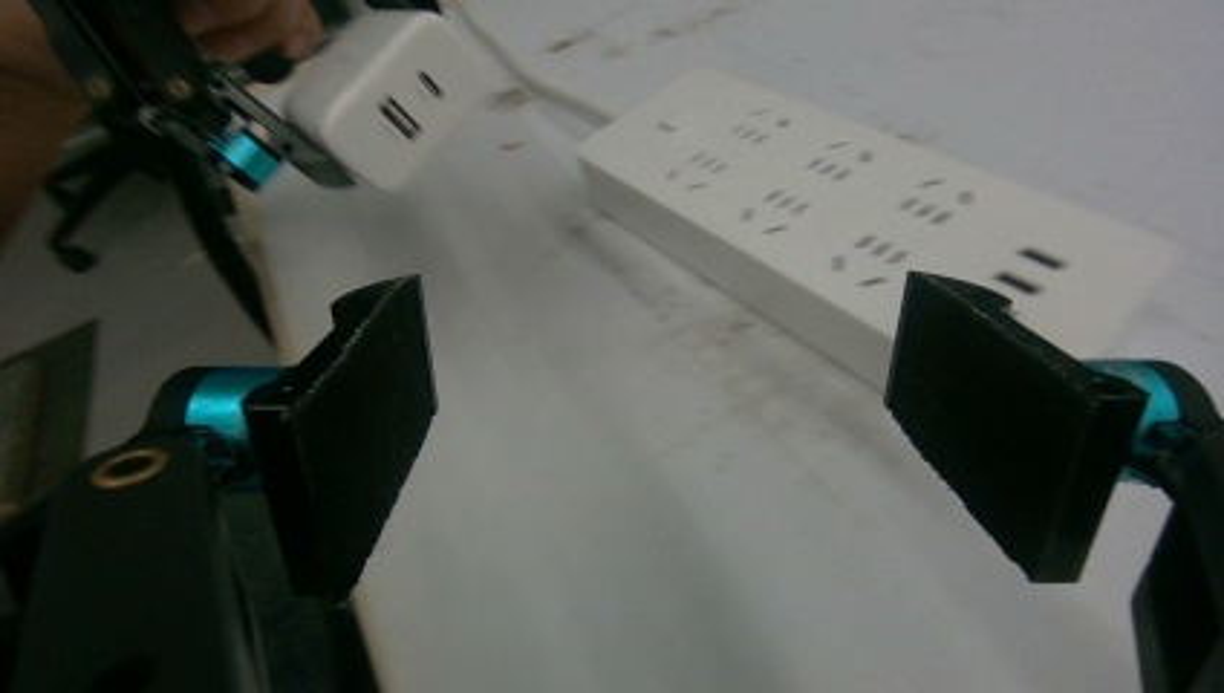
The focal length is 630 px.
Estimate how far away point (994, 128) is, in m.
0.28
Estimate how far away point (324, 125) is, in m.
0.18
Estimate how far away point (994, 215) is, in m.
0.21
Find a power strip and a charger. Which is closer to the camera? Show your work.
Power strip: at (801, 206), depth ≈ 23.6 cm
Charger: at (379, 99), depth ≈ 18.4 cm
Depths: 18.4 < 23.6
Answer: charger
